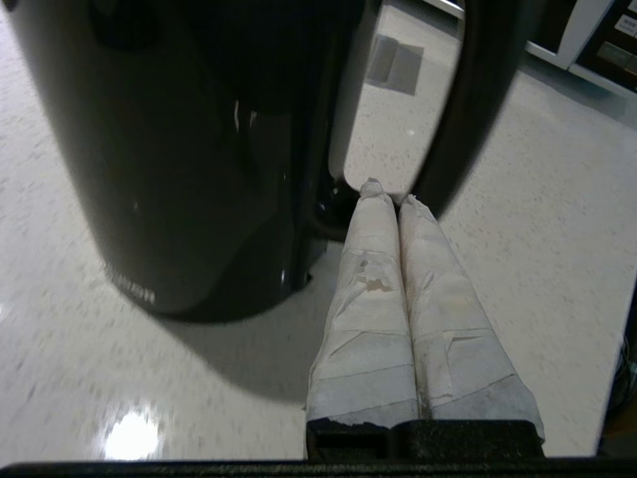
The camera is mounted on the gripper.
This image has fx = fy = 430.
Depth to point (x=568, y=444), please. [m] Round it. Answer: 0.24 metres
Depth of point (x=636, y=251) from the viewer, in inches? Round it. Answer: 13 inches
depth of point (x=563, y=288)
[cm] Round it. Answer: 31 centimetres
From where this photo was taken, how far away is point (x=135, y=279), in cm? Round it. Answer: 22 centimetres
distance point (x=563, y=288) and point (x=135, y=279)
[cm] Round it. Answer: 29 centimetres
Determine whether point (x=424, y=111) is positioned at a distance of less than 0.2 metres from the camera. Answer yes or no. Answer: No
